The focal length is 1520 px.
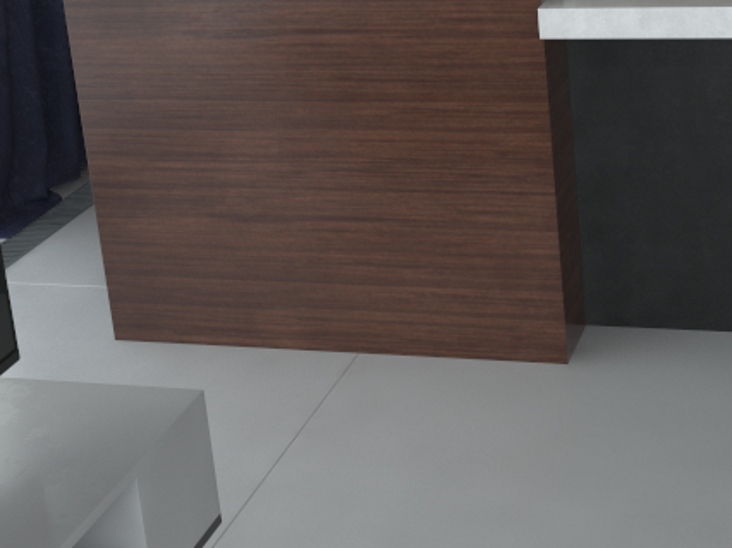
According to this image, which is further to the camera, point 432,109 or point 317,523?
point 432,109

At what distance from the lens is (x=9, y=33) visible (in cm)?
424

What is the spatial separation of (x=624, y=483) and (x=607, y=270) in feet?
2.05

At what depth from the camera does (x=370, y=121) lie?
308 cm

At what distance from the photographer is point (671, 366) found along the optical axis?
3.09m

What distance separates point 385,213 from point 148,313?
24.7 inches

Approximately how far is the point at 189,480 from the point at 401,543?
64 cm

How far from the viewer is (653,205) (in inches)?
124

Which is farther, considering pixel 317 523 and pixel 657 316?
pixel 657 316

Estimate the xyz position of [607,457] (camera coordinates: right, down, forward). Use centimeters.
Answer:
(44, 33, 282)

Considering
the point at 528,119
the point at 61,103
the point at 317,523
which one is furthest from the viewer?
the point at 61,103

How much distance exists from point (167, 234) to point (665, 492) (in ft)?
4.09

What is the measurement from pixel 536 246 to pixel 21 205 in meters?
1.83

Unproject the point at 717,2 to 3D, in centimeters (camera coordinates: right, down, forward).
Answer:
(65, -49, 274)

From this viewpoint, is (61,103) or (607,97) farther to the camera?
(61,103)

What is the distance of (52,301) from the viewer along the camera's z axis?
3766 millimetres

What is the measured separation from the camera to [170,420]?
6.81ft

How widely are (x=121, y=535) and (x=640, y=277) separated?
4.95ft

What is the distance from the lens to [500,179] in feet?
9.97

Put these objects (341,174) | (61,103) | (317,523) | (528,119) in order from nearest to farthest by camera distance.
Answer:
1. (317,523)
2. (528,119)
3. (341,174)
4. (61,103)

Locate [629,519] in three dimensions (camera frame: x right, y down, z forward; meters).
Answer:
(0.45, 0.41, 2.63)

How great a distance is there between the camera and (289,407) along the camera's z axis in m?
3.14

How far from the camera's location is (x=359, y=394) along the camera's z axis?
3155 mm
